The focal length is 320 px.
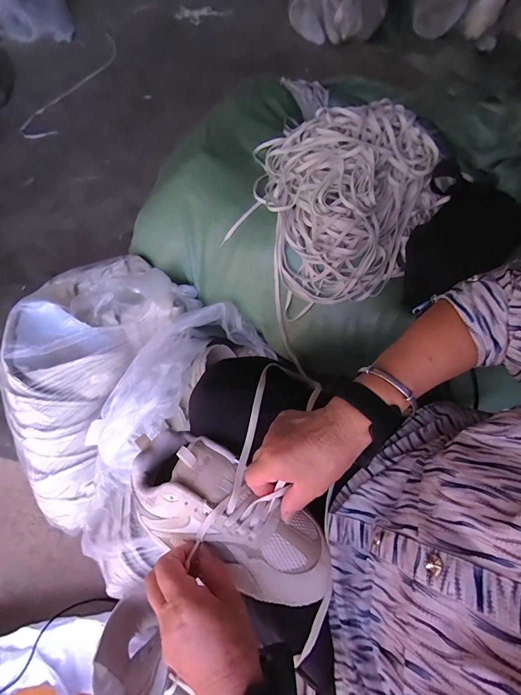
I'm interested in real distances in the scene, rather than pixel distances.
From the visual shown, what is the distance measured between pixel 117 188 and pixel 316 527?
1.239m

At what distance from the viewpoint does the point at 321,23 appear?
1619mm

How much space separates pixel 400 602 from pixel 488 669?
0.257 feet

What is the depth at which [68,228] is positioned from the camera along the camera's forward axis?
107.0cm

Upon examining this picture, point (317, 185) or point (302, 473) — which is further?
point (317, 185)

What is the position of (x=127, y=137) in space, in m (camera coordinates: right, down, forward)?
(-0.529, -0.834, 1.271)

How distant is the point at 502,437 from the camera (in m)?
0.234

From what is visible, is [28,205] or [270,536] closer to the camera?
[270,536]

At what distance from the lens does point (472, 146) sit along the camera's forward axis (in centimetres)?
74.6

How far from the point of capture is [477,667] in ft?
0.580

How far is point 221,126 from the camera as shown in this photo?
0.741 meters

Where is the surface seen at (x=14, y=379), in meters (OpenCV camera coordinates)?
(-0.432, 0.056, 0.561)

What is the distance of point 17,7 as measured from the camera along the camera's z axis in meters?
1.568

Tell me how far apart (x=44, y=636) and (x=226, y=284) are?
742mm

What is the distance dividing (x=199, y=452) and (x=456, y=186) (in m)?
0.637

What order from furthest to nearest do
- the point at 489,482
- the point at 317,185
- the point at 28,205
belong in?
1. the point at 28,205
2. the point at 317,185
3. the point at 489,482

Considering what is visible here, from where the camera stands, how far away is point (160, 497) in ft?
1.047

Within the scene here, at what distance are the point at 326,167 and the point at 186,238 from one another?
30.9cm

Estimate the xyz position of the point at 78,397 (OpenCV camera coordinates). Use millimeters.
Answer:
(-348, 95, 609)

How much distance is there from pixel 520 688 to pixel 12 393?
69.7cm

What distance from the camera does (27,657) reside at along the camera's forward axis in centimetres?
57.6

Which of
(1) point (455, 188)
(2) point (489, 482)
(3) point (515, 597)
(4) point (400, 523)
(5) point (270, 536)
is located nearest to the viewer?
(3) point (515, 597)

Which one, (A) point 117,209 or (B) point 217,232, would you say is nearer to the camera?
(B) point 217,232
